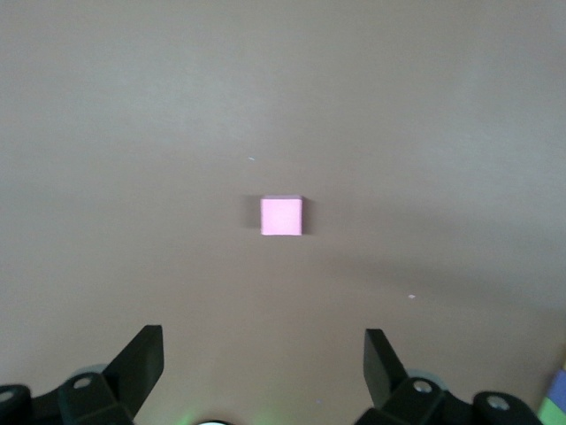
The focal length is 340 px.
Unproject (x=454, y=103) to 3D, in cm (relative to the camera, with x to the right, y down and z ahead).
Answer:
(28.3, -19.0, 57.3)

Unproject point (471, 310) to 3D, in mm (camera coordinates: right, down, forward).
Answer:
(348, 176, 636)

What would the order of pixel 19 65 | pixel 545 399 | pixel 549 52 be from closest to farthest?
1. pixel 549 52
2. pixel 19 65
3. pixel 545 399

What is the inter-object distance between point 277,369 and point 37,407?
24.87 inches

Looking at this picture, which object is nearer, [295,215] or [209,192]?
[295,215]

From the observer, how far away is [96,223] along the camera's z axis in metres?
0.643

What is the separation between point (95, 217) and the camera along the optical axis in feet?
2.104

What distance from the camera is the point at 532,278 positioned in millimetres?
619

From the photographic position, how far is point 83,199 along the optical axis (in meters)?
0.636

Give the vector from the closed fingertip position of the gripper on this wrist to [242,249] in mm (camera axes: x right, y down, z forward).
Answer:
(-69, -1, 473)

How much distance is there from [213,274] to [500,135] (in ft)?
1.855

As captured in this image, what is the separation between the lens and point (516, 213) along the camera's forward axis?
600mm

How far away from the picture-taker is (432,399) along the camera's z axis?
0.324ft

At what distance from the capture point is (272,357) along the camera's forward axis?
675mm

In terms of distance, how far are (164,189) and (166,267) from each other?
0.494 ft

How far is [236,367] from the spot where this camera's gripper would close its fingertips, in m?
0.579

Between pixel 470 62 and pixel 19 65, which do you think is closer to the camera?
pixel 470 62

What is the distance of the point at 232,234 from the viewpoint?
63.3 cm

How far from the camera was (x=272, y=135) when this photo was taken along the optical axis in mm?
598

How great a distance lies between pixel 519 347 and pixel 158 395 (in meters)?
0.720

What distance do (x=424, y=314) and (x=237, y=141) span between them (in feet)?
1.547

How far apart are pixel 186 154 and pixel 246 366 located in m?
0.426

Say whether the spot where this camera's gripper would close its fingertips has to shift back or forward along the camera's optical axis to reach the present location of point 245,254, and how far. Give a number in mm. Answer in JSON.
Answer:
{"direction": "forward", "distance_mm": 475}

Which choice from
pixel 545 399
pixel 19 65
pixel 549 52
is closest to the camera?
pixel 549 52

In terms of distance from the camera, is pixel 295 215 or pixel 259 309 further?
pixel 259 309

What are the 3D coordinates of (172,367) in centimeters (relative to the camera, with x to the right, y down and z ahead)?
(-22.9, 30.5, 69.0)

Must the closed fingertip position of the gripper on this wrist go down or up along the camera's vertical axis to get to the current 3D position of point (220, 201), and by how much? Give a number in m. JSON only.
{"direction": "up", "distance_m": 0.089}
